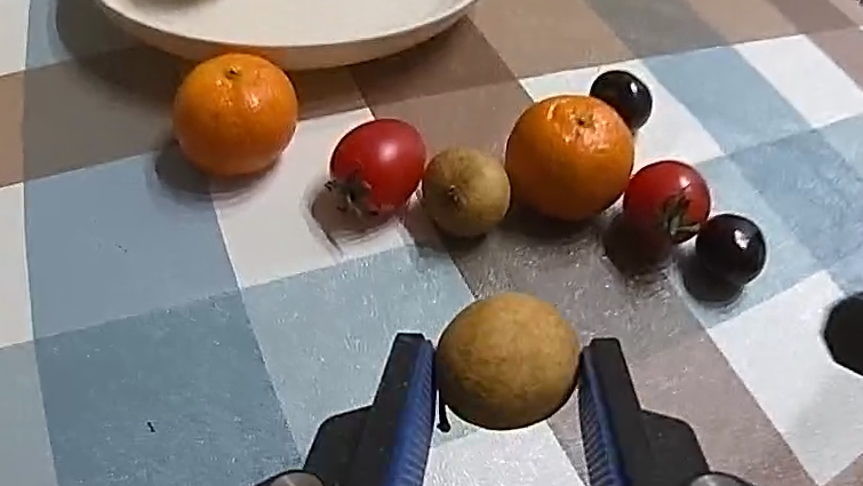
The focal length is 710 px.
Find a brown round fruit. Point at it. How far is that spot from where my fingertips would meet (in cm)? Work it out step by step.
Where the fingertips would meet: pixel (506, 358), depth ~ 13.1 cm
Brown round fruit: pixel (509, 363), depth ~ 11.6 cm
Ahead = object depth - fingertip depth = 11.6 - 13.1 = -1.5 cm
Right of the fingertips ~ 0.1 cm
Down from the fingertips ~ -0.3 cm
Straight-line distance = sqrt(ahead**2 + right**2 + down**2) = sqrt((-1.5)**2 + 0.1**2 + (-0.3)**2) = 1.5 cm
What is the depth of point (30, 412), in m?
0.152
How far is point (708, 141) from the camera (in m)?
0.291
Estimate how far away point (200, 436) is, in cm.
16.3
